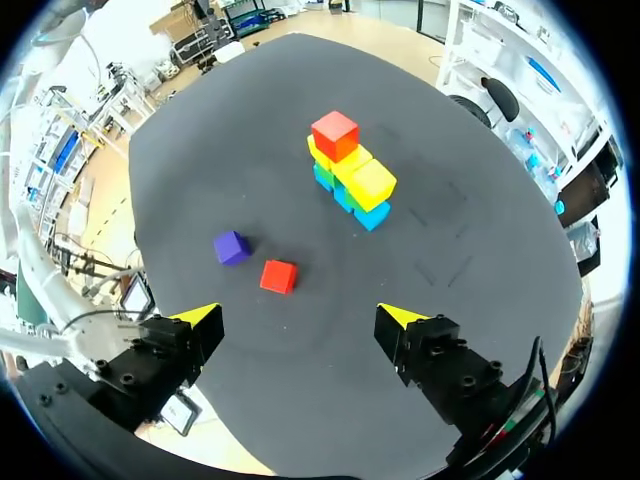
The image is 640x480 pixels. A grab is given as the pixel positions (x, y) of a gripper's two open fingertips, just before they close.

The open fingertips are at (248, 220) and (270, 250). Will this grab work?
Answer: No

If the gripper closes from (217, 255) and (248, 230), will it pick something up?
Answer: Yes

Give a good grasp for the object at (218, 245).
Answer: [[218, 232], [241, 279]]

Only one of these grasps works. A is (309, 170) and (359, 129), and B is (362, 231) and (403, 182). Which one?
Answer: A

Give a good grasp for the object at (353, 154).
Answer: [[308, 168], [372, 136]]

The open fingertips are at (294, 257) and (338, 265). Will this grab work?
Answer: No

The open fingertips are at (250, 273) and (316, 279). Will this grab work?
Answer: Yes

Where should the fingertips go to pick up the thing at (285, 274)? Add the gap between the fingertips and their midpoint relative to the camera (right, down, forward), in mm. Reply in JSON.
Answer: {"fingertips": [[252, 271], [313, 285]], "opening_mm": 75, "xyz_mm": [-28, 53, 239]}

